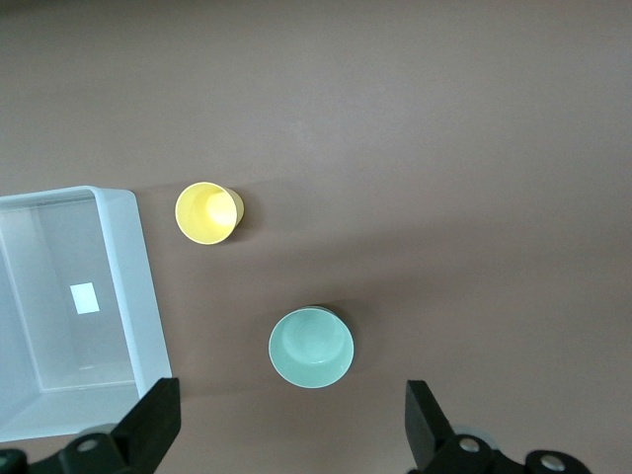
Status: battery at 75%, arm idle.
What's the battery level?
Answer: 75%
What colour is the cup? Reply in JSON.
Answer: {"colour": "yellow"}
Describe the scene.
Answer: A yellow cup and a teal bowl sit on a plain grey-brown surface. A pale blue-white bin with a small white square on its bottom is at the left. Two dark gripper fingers reach in from the bottom edge.
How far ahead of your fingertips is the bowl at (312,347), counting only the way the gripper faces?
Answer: The fingertips would draw level with the bowl at (312,347) after a forward move of 406 millimeters.
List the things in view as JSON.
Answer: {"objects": ["cup", "bowl", "bin", "gripper fingers"]}
